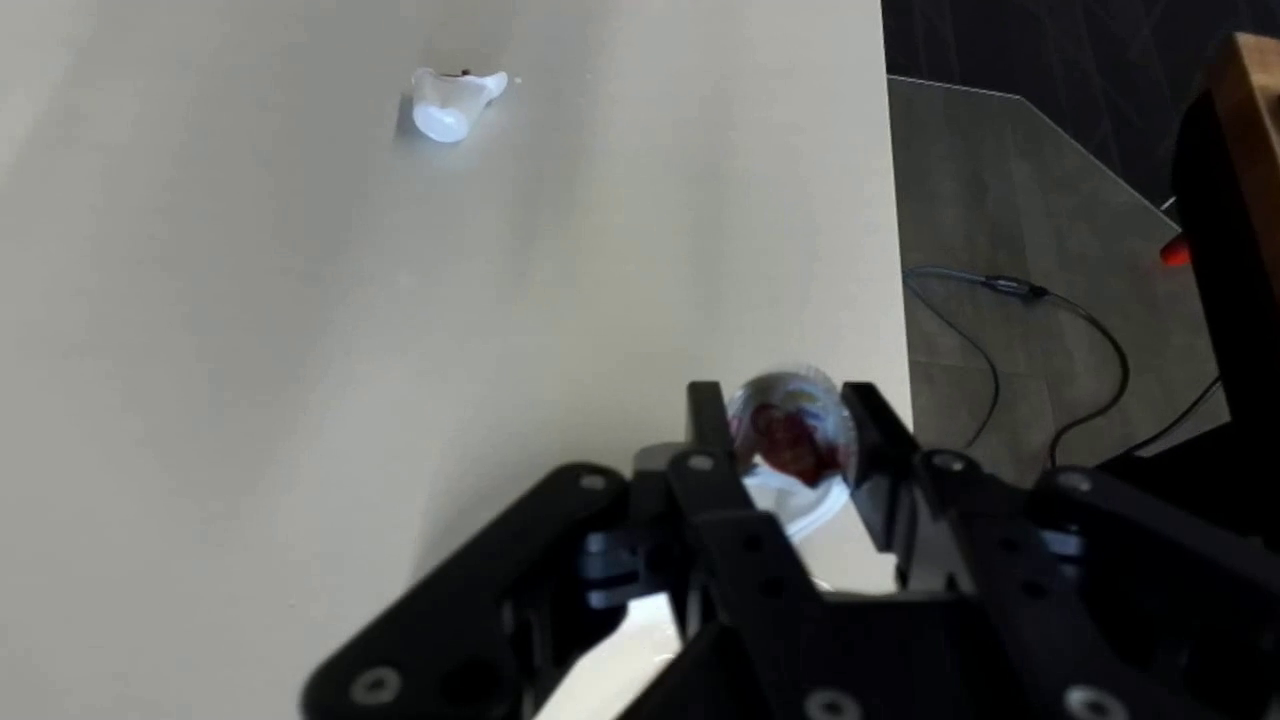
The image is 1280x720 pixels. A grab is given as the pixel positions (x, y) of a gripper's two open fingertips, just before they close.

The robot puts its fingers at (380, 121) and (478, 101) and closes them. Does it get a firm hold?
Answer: No

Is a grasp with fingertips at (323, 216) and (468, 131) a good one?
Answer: No

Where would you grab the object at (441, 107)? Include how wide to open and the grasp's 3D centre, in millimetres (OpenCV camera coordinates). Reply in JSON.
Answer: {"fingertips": [[446, 169], [459, 64]], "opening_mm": 70, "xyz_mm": [-97, -127, 374]}

